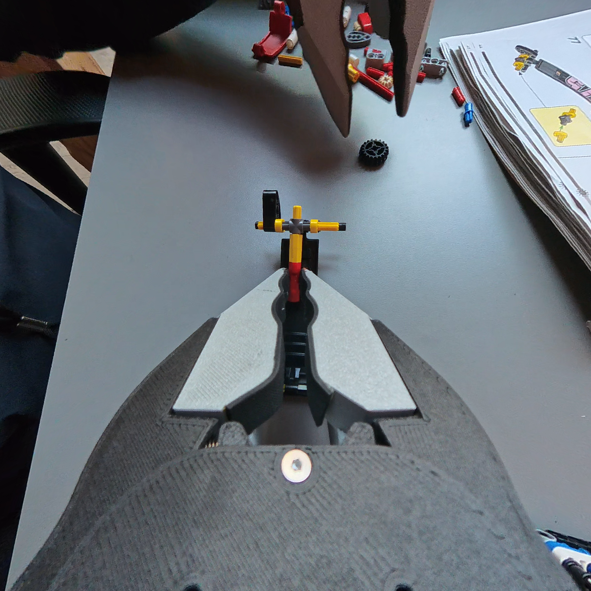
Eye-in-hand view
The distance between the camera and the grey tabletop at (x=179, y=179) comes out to 8.0 in.
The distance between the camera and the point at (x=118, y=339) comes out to 6.5 in.
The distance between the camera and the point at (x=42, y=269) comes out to 8.1 in.
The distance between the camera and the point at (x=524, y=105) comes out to 6.9 in.
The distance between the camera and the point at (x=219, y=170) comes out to 7.9 in.
